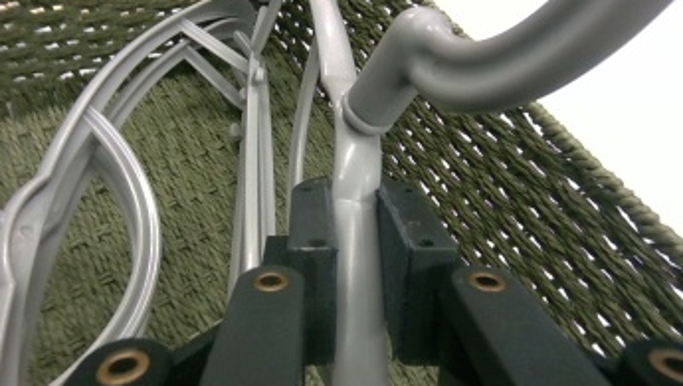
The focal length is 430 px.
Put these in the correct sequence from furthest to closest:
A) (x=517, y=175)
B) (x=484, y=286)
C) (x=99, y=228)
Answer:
(x=99, y=228) > (x=517, y=175) > (x=484, y=286)

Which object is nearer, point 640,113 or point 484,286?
point 484,286

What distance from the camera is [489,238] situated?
225 millimetres

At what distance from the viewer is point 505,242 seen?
21.7 centimetres

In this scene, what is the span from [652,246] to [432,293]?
0.424 ft

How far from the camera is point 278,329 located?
0.199 feet

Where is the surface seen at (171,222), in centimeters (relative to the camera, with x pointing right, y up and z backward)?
(-9.4, -1.6, -23.2)

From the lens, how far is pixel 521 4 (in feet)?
1.549

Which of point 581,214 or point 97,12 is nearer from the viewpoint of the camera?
point 581,214

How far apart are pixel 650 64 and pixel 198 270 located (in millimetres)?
513

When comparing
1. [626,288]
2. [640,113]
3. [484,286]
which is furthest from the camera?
[640,113]

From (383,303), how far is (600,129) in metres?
0.382

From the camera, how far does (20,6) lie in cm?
21.1

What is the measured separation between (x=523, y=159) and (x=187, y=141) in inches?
7.44

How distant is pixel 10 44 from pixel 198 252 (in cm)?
15.4

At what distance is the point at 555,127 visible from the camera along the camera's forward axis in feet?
0.582

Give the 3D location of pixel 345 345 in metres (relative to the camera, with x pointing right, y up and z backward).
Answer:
(0.001, -0.029, -0.083)

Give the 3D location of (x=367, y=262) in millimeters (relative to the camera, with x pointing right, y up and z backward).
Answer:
(5, -15, -92)

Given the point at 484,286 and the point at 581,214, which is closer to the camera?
the point at 484,286

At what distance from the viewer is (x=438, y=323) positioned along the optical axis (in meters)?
0.079

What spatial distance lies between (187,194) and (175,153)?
30mm

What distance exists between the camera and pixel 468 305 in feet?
0.219

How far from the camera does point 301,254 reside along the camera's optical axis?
7.7 centimetres
